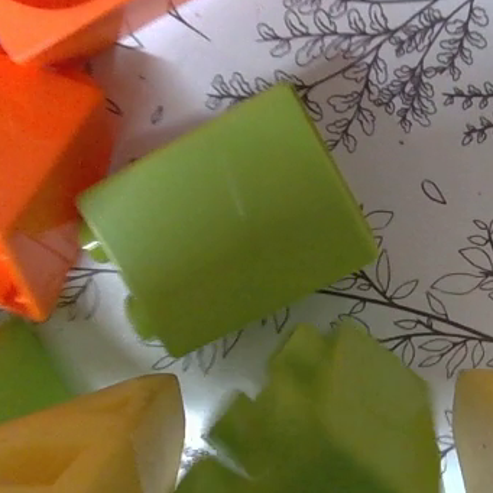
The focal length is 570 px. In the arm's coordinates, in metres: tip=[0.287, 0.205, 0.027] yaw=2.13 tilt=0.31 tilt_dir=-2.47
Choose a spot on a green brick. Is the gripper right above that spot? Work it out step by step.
Green brick: pixel (315, 466)
Going straight down, the gripper lands at: (319, 398)
Error right in the image ≈ -0.001 m
Error up in the image ≈ -0.001 m
Image right, in the arm's axes = (cos(yaw), sin(yaw)) = (cos(2.13), sin(2.13)) = (-0.531, 0.848)
Image up, in the arm's axes = (-sin(yaw), cos(yaw)) = (-0.848, -0.531)
Move = error right · image right + error up · image up = -0.001 · (-0.531, 0.848) + (-0.001) · (-0.848, -0.531) = (0.001, 0.000) m
Goal = tip + move = (0.287, 0.205) + (0.001, 0.000) = (0.288, 0.205) m
Distance to move = √(0.001² + 0.000²) = 0.001 m
Lined up (within 0.02 m)? 0.001 < 0.02, so yes
